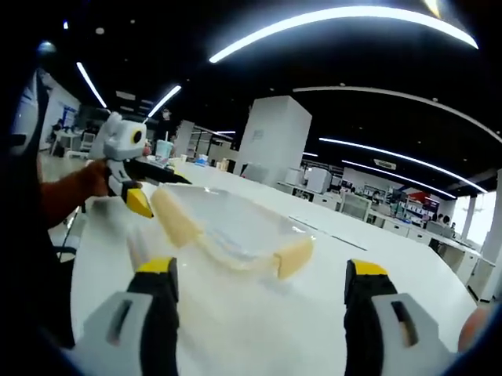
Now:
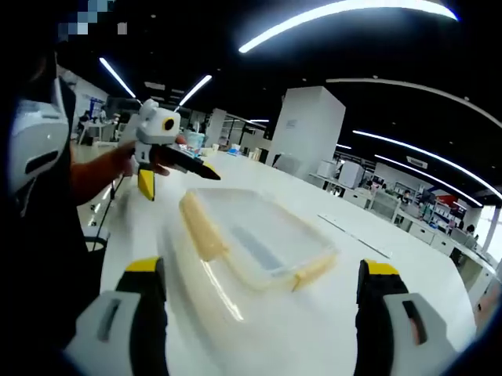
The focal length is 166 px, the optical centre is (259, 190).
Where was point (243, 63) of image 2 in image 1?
[212, 73]
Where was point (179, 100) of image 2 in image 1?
[148, 111]
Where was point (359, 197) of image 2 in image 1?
[329, 201]
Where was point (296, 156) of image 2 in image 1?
[263, 165]
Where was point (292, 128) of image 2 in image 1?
[259, 138]
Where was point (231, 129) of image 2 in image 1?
[198, 141]
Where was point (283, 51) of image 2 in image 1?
[253, 61]
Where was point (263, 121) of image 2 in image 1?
[230, 133]
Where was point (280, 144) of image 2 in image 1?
[247, 154]
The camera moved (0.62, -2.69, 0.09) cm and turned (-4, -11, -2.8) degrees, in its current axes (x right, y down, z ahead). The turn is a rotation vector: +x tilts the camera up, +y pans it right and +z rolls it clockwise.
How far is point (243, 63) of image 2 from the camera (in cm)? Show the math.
Same point in image 1: (212, 73)
Lens distortion: too large to triangulate
Depth ~ 286.6 cm
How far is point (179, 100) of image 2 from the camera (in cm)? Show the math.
Same point in image 1: (148, 111)
Lens distortion: too large to triangulate
Depth ~ 554.3 cm
